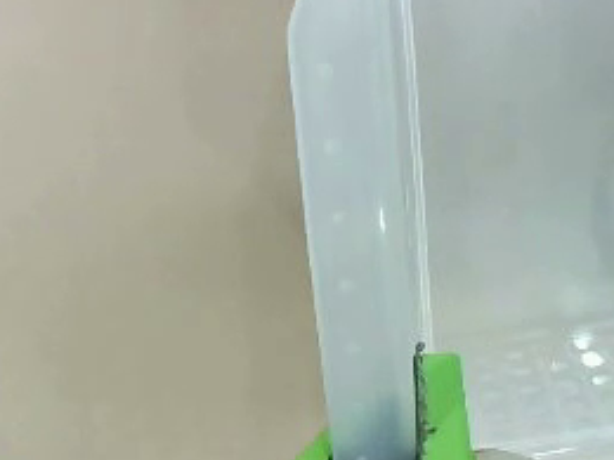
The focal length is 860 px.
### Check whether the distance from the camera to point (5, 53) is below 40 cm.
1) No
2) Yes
2

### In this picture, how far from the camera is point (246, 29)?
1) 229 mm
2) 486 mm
1

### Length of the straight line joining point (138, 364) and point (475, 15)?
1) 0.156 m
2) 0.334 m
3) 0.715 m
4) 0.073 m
1

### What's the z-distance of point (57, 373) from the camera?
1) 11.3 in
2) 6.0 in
1

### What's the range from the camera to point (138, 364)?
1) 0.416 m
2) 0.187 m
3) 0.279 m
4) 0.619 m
3

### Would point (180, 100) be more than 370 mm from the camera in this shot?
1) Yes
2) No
2

